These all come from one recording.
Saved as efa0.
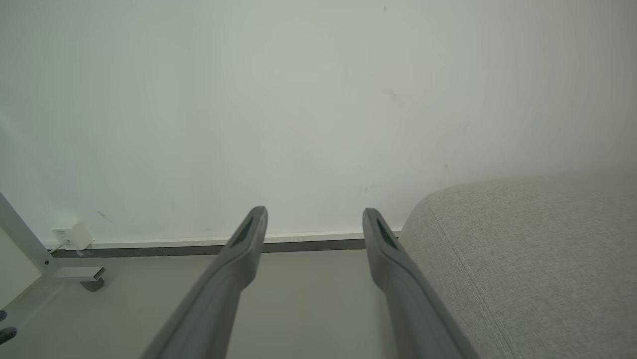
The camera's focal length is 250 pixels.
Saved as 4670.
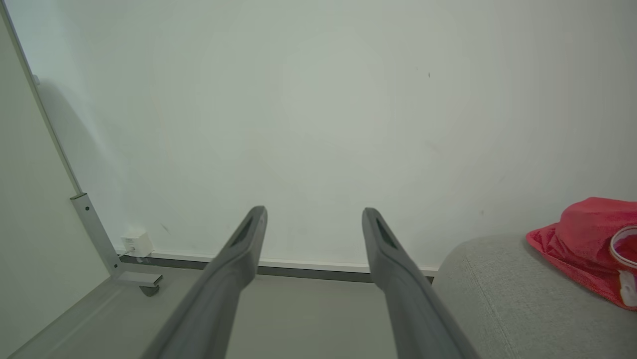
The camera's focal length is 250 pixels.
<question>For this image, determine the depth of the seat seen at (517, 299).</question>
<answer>28.3 cm</answer>
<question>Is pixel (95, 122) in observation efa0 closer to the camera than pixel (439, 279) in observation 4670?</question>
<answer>No</answer>
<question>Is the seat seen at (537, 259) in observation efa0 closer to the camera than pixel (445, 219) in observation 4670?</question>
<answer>Yes</answer>
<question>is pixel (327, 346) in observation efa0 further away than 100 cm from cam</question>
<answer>No</answer>
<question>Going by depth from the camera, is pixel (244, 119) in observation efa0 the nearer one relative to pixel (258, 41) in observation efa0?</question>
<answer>No</answer>
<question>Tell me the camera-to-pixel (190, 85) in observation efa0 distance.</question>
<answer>54.0 cm</answer>
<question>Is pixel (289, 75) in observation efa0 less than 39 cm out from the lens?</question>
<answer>No</answer>
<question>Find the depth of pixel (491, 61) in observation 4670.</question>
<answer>48.3 cm</answer>
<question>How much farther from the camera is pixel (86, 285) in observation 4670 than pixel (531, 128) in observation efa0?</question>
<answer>21.4 cm</answer>
